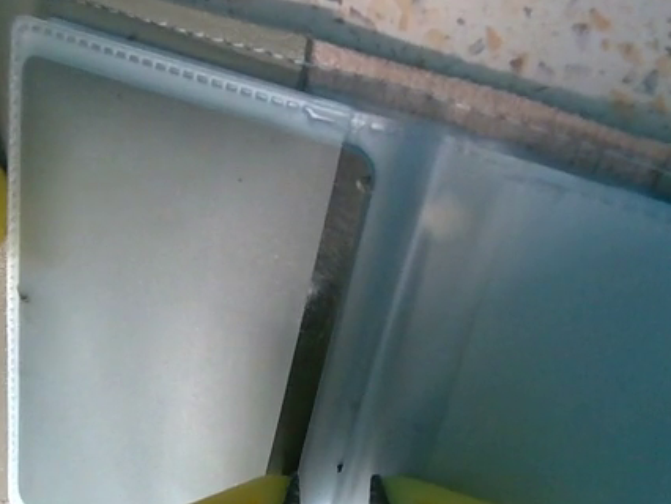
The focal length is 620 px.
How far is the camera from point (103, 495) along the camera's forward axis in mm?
110

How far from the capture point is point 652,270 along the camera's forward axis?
69 millimetres

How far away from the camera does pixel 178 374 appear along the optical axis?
9.5 cm

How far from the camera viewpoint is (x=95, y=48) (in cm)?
9.1

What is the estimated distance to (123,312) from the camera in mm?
97

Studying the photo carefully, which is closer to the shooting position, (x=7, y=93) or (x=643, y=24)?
(x=643, y=24)

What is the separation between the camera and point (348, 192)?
0.078m

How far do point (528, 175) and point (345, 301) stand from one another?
0.028 meters

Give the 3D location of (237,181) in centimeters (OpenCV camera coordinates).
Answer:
(-1.3, -0.9, 8.4)

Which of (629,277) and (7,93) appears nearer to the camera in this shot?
(629,277)

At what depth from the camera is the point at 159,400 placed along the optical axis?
0.322 feet

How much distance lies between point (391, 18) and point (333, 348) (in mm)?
43

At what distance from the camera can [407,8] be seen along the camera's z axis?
0.250 feet

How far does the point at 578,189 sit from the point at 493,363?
0.078 feet

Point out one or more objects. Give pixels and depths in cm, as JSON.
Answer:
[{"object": "thin credit card", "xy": [175, 271], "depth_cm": 9.1}]

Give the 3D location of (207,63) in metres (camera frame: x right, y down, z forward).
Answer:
(-0.018, -0.026, 0.085)
